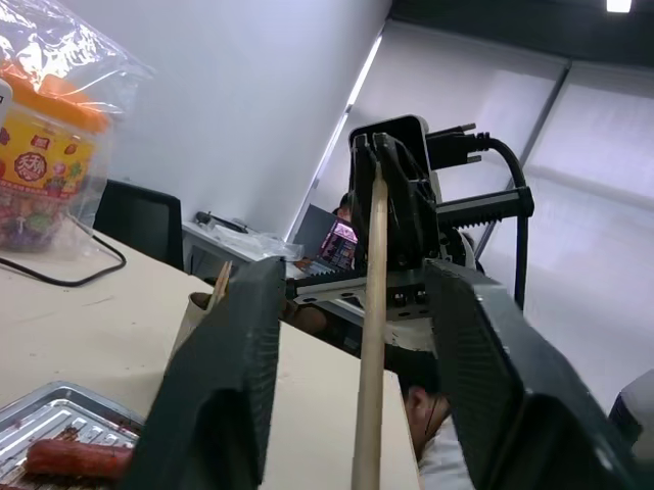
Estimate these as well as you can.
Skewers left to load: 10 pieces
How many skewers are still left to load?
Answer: 10 pieces
Of point (76, 68) and the skewer at (370, 336), which sits deeper in the scene?
Answer: point (76, 68)
Which is nearer to us in this shot, point (99, 190) or point (157, 451)?
Answer: point (157, 451)
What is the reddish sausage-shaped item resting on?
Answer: It is resting on the metal tray.
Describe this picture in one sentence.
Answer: A tilted view from a gripper shows a thin wooden stick between dark jaws, with a pale table and another robotic gripper in an office-like room.
what is the distance from camera to point (73, 417) minus the distance to point (263, 332)
I need it in cm.
Answer: approx. 21.3 cm
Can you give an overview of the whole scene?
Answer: The camera looks out past two dark gripper jaws at a light-coloured table, with a wooden stick running up to a second black gripper. A metal tray with a reddish item and a plastic bag holding a colourful jar are on the left. Behind them are a chair, a laptop, people partly in view and pale walls.
